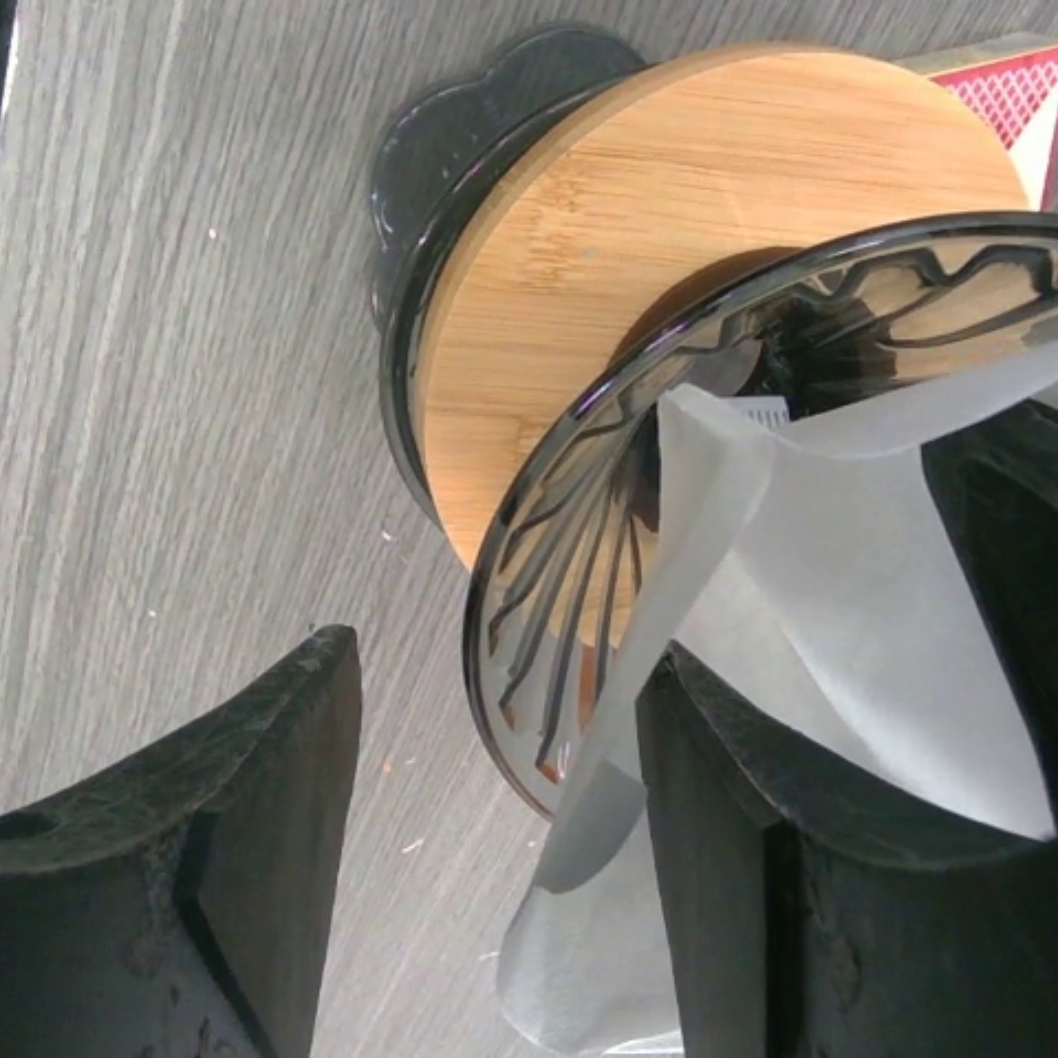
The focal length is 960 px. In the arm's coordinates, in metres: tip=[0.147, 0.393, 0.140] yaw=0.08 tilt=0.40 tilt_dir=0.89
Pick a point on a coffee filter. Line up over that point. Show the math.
Coffee filter: at (849, 596)
Spot straight below the gripper: (492, 647)
Error right in the picture ≈ 0.041 m
Error up in the picture ≈ 0.022 m
Picture right, in the arm's axes = (cos(yaw), sin(yaw)) = (cos(0.08), sin(0.08)) = (0.997, 0.080)
Picture up, in the arm's axes = (-sin(yaw), cos(yaw)) = (-0.080, 0.997)
Move = error right × picture right + error up × picture up = 0.041 × (0.997, 0.080) + 0.022 × (-0.080, 0.997) = (0.039, 0.025) m
New position = tip + move = (0.147, 0.393) + (0.039, 0.025) = (0.186, 0.418) m
Distance to move = √(0.039² + 0.025²) = 0.046 m
Already lined up (within 0.02 m)? 0.046 ≥ 0.02, so no
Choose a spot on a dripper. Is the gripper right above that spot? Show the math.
Dripper: at (583, 530)
Spot straight below the gripper: (492, 647)
Error right in the picture ≈ 0.015 m
Error up in the picture ≈ 0.017 m
Picture right, in the arm's axes = (cos(yaw), sin(yaw)) = (cos(0.08), sin(0.08)) = (0.997, 0.080)
Picture up, in the arm's axes = (-sin(yaw), cos(yaw)) = (-0.080, 0.997)
Move = error right × picture right + error up × picture up = 0.015 × (0.997, 0.080) + 0.017 × (-0.080, 0.997) = (0.014, 0.018) m
New position = tip + move = (0.147, 0.393) + (0.014, 0.018) = (0.161, 0.411) m
Distance to move = √(0.014² + 0.018²) = 0.023 m
Lined up (within 0.02 m)? 0.023 ≥ 0.02, so no
